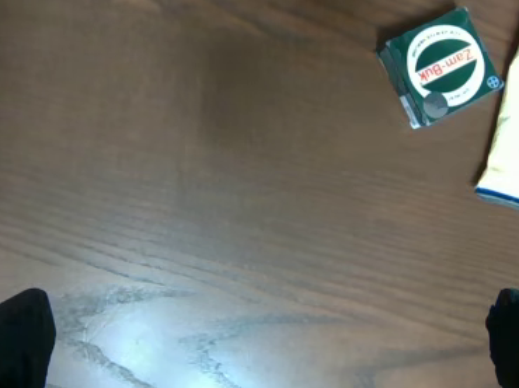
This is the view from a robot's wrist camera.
**Question:** Looking at the image, is the teal packet seen at column 436, row 62 situated on the gripper's left or right?
**Answer:** Right.

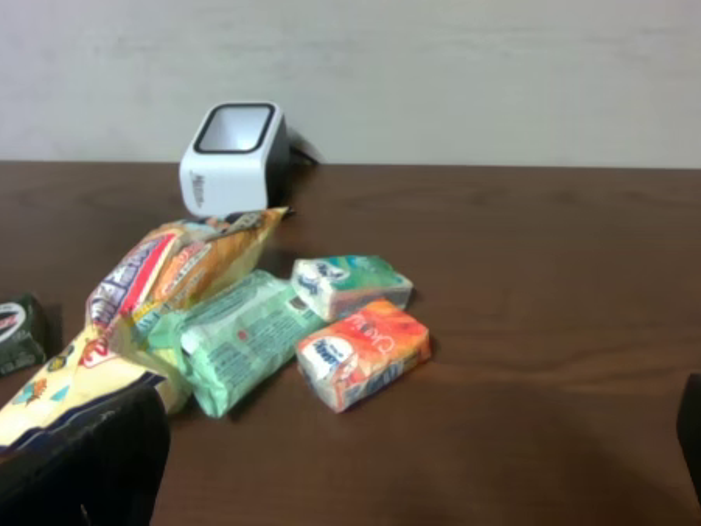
**Question:** Looking at the image, is the snack bag seen at column 193, row 255 situated on the gripper's left or right?
**Answer:** Left.

